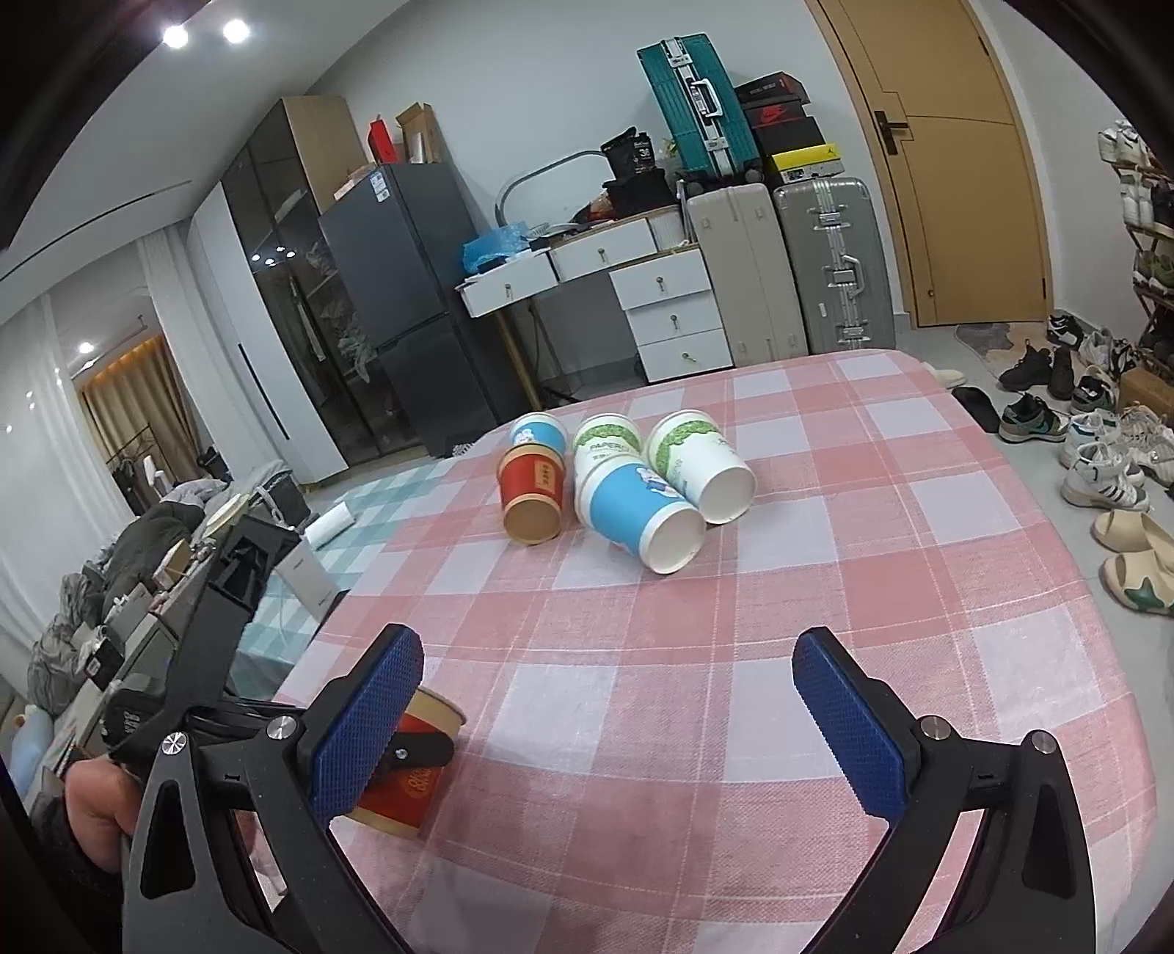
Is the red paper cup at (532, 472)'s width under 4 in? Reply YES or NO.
YES
